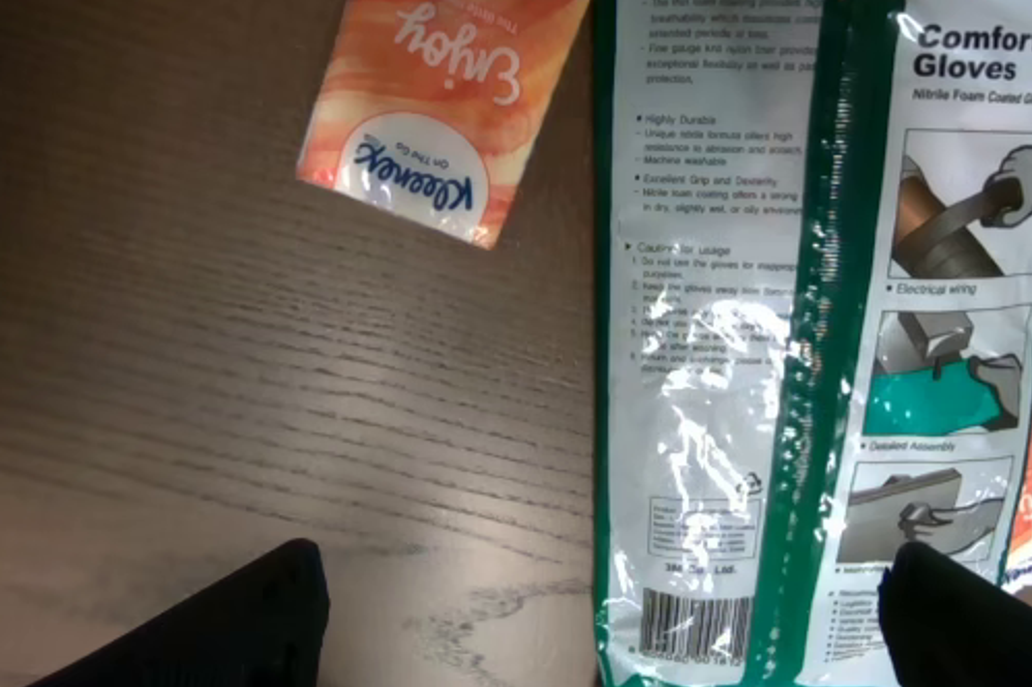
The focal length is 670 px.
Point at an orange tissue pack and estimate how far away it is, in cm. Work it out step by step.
Pixel: (458, 34)
Edges: (339, 33), (544, 110)
Span in pixels = sqrt((544 - 339)^2 + (110 - 33)^2) = 219 px
Real span: about 5.0 cm
Depth = focal length * real span / span in pixels = 670 * 5.0 / 219 = 15.3 cm
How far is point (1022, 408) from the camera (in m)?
0.200
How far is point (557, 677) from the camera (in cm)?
25.0
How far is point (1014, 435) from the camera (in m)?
0.201
